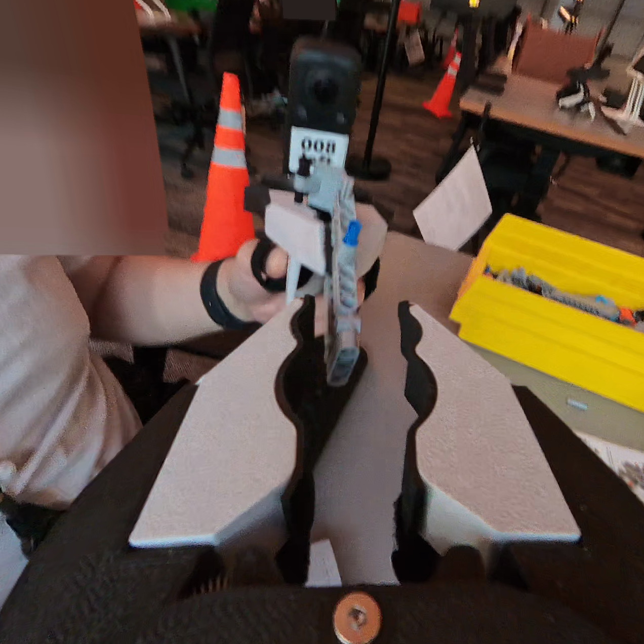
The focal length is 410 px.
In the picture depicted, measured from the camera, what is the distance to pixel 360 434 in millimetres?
383

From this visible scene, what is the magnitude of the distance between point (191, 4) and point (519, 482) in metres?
3.688

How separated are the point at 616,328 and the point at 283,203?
38.2 centimetres

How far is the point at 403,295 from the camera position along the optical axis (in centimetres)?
57.2

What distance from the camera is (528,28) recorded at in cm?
225.7

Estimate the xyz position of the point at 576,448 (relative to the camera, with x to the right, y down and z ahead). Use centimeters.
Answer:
(4.9, 2.4, 7.2)

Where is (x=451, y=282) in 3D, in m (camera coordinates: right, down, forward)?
(0.207, -0.061, 0.618)

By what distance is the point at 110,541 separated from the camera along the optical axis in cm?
6.6

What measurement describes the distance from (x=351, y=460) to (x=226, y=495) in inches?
12.12

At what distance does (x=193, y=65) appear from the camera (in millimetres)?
2548

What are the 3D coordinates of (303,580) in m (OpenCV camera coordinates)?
(-0.010, 0.177, 0.277)

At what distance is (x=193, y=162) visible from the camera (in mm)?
2642

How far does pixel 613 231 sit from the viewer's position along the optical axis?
8.921 ft

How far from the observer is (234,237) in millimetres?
1629

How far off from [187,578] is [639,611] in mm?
62

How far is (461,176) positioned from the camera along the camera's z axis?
1560mm

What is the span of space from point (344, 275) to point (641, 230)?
3.652 meters
